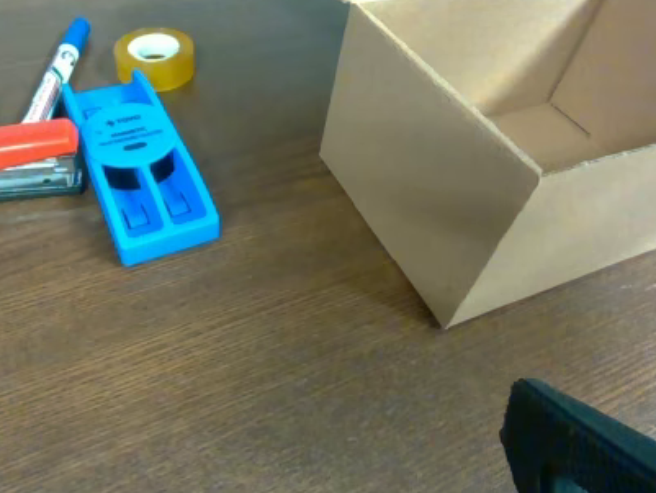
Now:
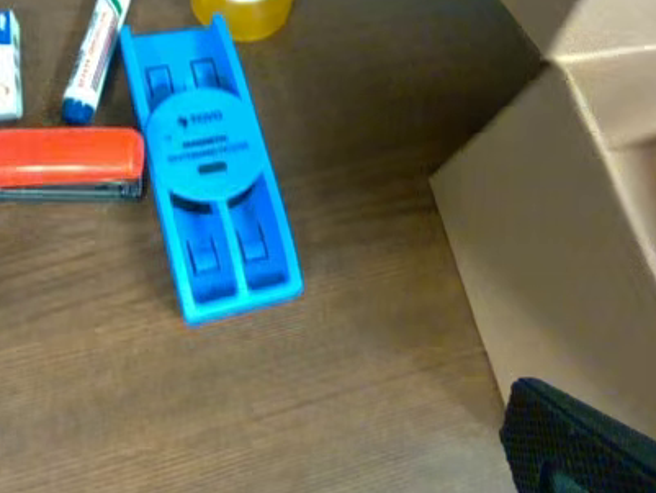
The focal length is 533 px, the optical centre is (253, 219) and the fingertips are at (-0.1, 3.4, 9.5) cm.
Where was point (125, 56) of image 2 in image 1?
[66, 101]
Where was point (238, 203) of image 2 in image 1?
[162, 179]
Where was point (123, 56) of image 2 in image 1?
[64, 102]
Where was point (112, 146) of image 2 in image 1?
[51, 131]
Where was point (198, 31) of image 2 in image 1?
[124, 86]
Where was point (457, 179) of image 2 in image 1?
[331, 130]
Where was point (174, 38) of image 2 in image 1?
[105, 91]
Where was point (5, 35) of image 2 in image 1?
out of view
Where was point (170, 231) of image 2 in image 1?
[104, 188]
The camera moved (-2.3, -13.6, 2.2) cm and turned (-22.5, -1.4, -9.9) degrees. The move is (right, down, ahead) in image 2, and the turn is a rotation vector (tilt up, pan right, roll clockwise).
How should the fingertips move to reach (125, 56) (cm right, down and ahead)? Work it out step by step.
Match in image 1: (66, 101)
Lens distortion: small
With the camera's turn undone = (66, 101) rotated by (22.5, 1.4, 9.9) degrees = (92, -189)
Parallax in y = -189 - 56 = -245 px
Pixels from centre = -189 - 219 = -408 px
Depth = (focal length * move down - pixels from centre * move ahead) / parallax = (533 * (-13.6) - (-408) * 2.2) / (-245) = (-7248.8 - (-897.6)) / (-245) = -6351.2 / (-245) = 25.9 cm
Right of the camera = (x - centre x) * depth / focal length = (125 - 253) * 25.9 / 533 = -6.2 cm
Down from the camera = (y - centre y) * depth / focal length = (56 - 219) * 25.9 / 533 = -7.9 cm
From the fingertips = (right, down, depth) - fingertips = (-6.2, -7.9, 25.9) - (-0.1, 3.4, 9.5) = (-6.1, -11.3, 16.4) cm
Would the fingertips close on that exact spot? no
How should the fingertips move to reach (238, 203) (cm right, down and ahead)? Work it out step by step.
Match in image 1: (162, 179)
Lens distortion: small
With the camera's turn undone = (162, 179) rotated by (22.5, 1.4, 9.9) degrees = (194, -65)
Parallax in y = -65 - 203 = -268 px
Pixels from centre = -65 - 219 = -284 px
Depth = (focal length * move down - pixels from centre * move ahead) / parallax = (533 * (-13.6) - (-284) * 2.2) / (-268) = (-7248.8 - (-624.8)) / (-268) = -6624 / (-268) = 24.7 cm
Right of the camera = (x - centre x) * depth / focal length = (238 - 253) * 24.7 / 533 = -0.7 cm
Down from the camera = (y - centre y) * depth / focal length = (203 - 219) * 24.7 / 533 = -0.7 cm
From the fingertips = (right, down, depth) - fingertips = (-0.7, -0.7, 24.7) - (-0.1, 3.4, 9.5) = (-0.6, -4.1, 15.2) cm
Would the fingertips close on that exact spot? no
